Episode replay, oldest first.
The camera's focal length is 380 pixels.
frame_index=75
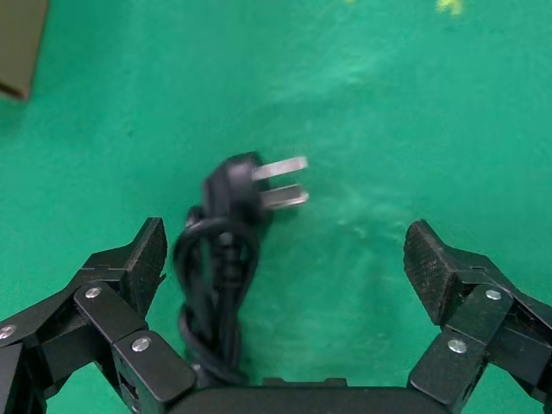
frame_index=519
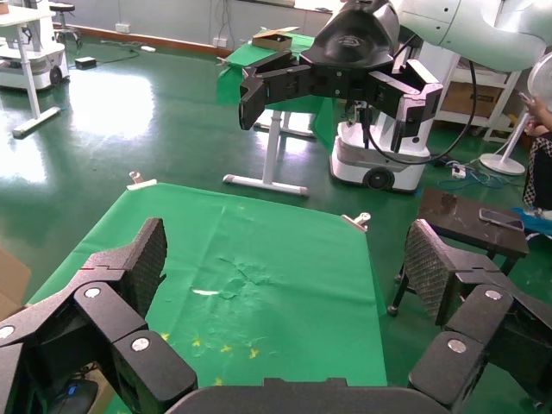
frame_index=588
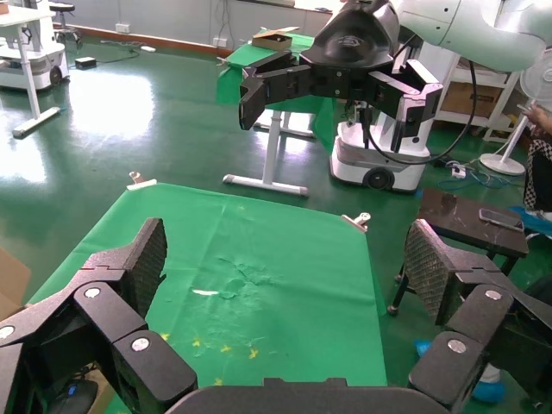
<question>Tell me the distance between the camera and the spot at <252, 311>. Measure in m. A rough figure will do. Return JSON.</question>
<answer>{"estimate_m": 0.63}</answer>
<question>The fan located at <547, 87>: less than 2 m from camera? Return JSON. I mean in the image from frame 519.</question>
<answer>{"estimate": false}</answer>
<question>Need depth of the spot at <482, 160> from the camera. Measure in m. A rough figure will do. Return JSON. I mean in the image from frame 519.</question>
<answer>{"estimate_m": 2.75}</answer>
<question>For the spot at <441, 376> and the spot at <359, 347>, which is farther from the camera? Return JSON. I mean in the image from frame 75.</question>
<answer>{"estimate": "spot at <359, 347>"}</answer>
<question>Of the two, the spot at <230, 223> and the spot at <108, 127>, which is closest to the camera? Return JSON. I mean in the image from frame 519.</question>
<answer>{"estimate": "spot at <230, 223>"}</answer>
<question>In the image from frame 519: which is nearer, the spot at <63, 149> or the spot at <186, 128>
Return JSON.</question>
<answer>{"estimate": "spot at <63, 149>"}</answer>
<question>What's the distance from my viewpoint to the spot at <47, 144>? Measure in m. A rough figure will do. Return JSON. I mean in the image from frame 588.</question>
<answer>{"estimate_m": 2.40}</answer>
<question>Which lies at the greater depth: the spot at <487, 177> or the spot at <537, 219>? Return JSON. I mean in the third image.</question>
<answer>{"estimate": "spot at <487, 177>"}</answer>
